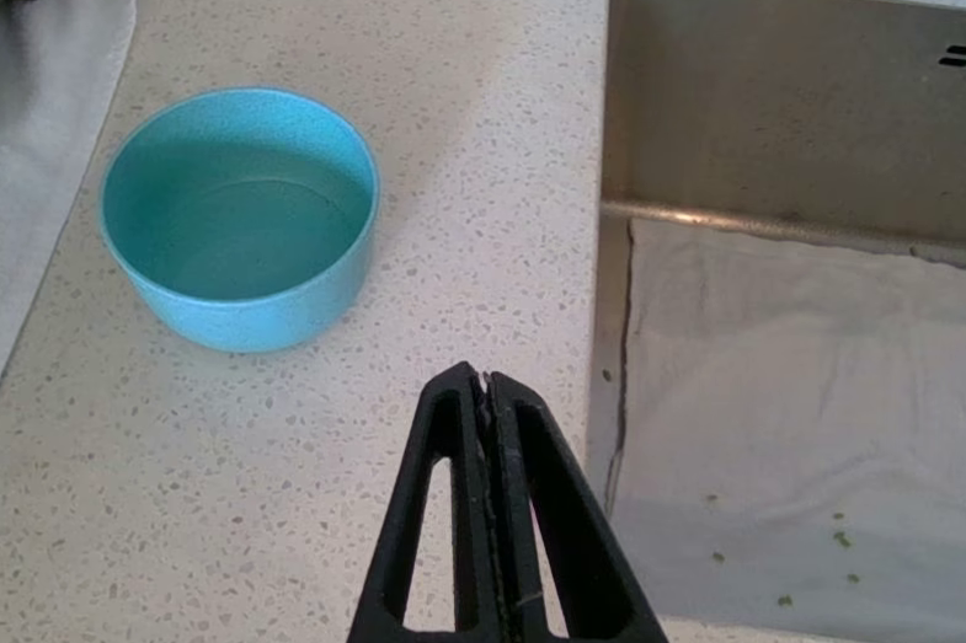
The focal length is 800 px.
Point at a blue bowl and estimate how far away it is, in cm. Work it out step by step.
Position in the image: (236, 203)
Endpoints: (215, 348), (256, 89)
Size in the image = √((256 - 215)² + (348 - 89)²) = 262 px
True size ≈ 10.5 cm
Depth = focal length × true size / size in the image = 800 × 10.5 / 262 = 32.1 cm
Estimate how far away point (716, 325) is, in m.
0.57
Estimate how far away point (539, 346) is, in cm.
34.2
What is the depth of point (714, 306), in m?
0.58
